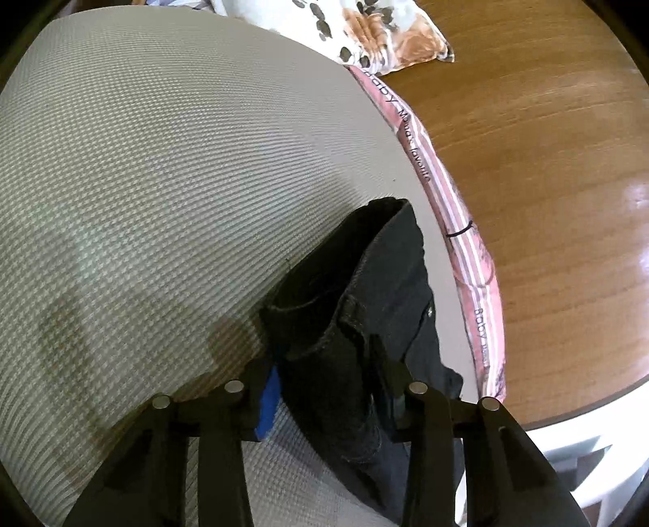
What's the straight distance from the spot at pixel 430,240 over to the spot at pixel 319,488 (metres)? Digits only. 0.388
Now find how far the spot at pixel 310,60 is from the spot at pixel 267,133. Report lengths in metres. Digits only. 0.213
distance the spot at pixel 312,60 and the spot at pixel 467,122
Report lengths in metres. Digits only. 0.459
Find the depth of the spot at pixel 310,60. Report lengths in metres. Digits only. 0.240
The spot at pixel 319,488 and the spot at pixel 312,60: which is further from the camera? spot at pixel 312,60
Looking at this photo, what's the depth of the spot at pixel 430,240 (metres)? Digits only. 0.395
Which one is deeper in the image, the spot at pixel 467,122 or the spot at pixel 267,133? spot at pixel 467,122
